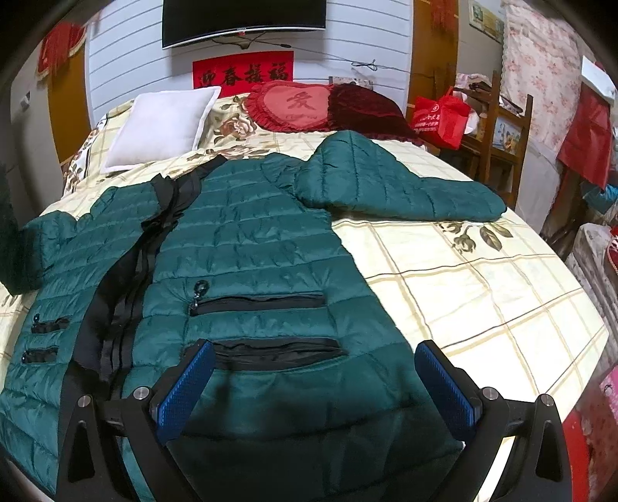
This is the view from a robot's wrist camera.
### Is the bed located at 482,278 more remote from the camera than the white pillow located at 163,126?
no

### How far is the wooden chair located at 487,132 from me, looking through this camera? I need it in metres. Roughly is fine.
0.73 metres

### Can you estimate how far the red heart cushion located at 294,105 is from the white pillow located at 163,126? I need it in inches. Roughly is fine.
23 inches

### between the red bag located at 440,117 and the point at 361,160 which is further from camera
the red bag located at 440,117

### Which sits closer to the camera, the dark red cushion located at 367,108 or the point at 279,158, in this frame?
the point at 279,158

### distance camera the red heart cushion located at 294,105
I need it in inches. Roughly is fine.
34 inches

